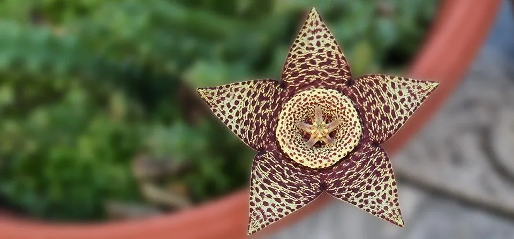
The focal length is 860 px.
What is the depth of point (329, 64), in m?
0.237
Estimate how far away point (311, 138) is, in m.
0.247
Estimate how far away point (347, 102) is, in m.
0.250
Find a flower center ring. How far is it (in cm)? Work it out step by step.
Location: (318, 128)
Opposite edges: (277, 138), (357, 116)
Apparent size = √((357 - 277)² + (138 - 116)²) = 83 px
Physical size ≈ 2.4 cm
Distance = focal length · physical size / apparent size = 860 · 2.4 / 83 = 24.9 cm
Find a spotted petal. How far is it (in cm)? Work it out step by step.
Location: (388, 101)
Opposite edges: (360, 112), (438, 83)
Apparent size = √((438 - 360)² + (112 - 83)²) = 83 px
Physical size ≈ 2.3 cm
Distance = focal length · physical size / apparent size = 860 · 2.3 / 83 = 23.8 cm
